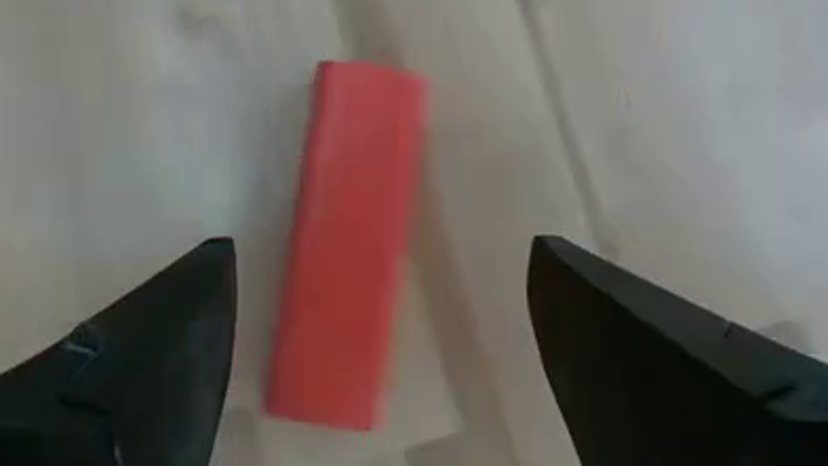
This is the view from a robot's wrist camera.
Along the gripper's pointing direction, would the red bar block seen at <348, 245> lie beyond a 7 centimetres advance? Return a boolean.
False
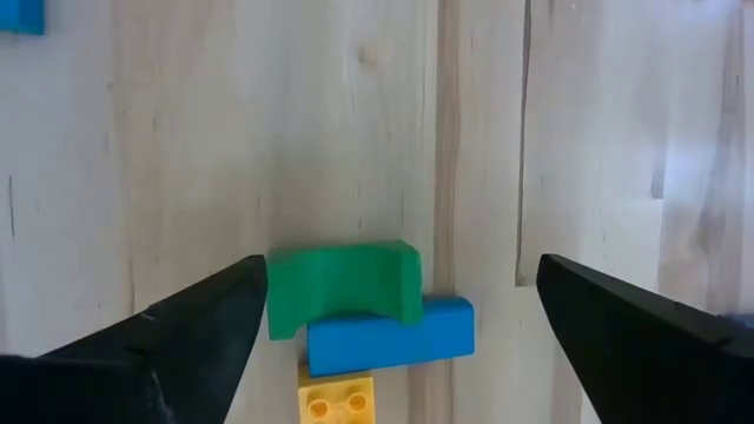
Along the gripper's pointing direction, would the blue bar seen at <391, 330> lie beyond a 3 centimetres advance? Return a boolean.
True
